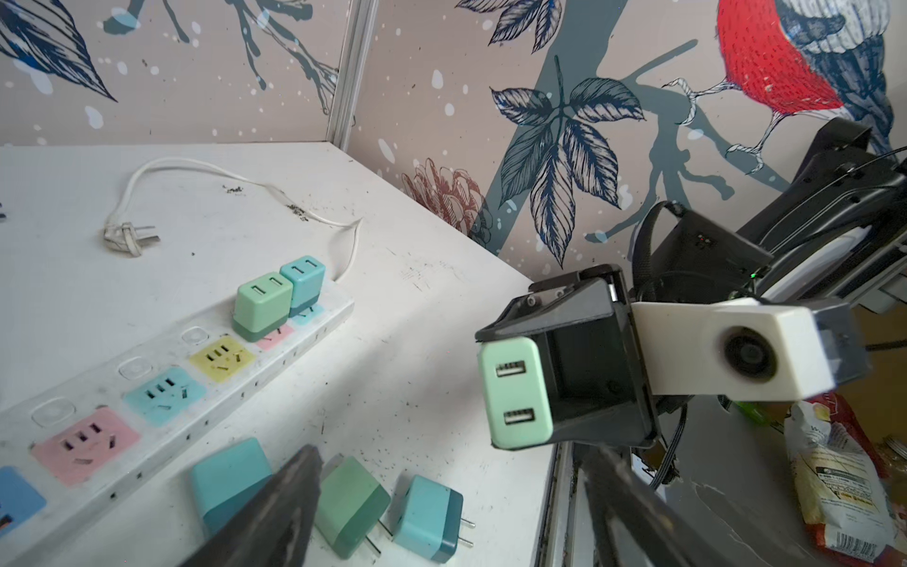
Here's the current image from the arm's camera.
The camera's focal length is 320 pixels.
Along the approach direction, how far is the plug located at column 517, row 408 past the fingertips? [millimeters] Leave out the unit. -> 33
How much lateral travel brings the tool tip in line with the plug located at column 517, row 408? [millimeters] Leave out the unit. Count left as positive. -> -29
